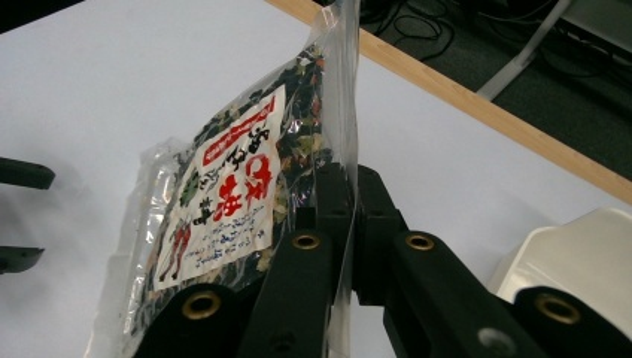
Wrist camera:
Checking: how far is the spot at pixel (462, 258) from my camera right now?

0.285 metres

Which of the spot at pixel (27, 225) or the spot at pixel (361, 57) is the shorter distance from the camera?

the spot at pixel (27, 225)

Distance from camera to the spot at pixel (127, 21) minus distance to the spot at pixel (616, 184): what is it?

0.061 metres

Which is nearer in depth, the spot at pixel (571, 145) or the spot at pixel (52, 248)?

the spot at pixel (52, 248)

How far from the spot at pixel (361, 57) is the spot at pixel (127, 21)?

0.307 metres

Find the distance between the spot at pixel (616, 184) and the spot at pixel (571, 145).

1.064 metres

